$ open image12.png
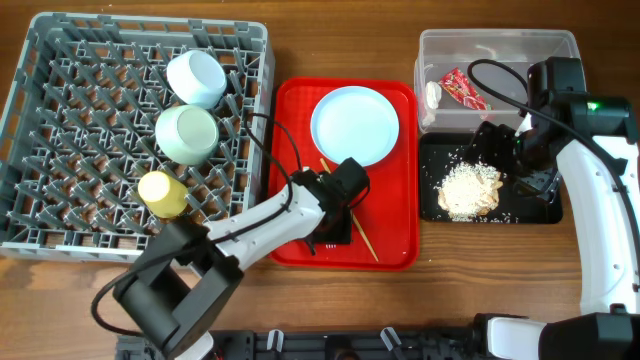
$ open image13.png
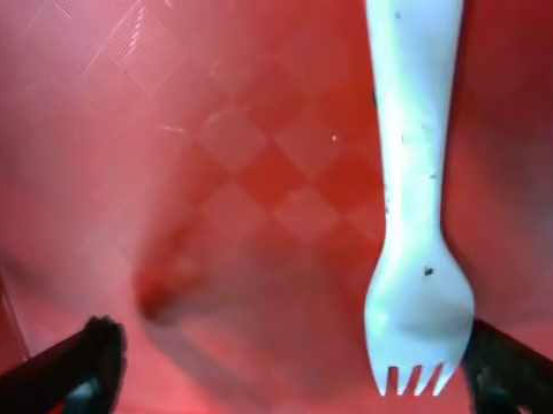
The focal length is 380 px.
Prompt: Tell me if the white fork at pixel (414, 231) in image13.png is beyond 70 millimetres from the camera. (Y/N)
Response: Y

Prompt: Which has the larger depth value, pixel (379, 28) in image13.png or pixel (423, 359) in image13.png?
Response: Pixel (423, 359) in image13.png

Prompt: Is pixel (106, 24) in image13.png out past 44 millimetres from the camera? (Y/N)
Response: Y

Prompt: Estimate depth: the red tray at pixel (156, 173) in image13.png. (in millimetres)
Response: 88 millimetres

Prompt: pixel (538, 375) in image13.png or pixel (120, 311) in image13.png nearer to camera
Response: Pixel (538, 375) in image13.png

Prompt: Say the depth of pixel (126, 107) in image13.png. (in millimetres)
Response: 83 millimetres

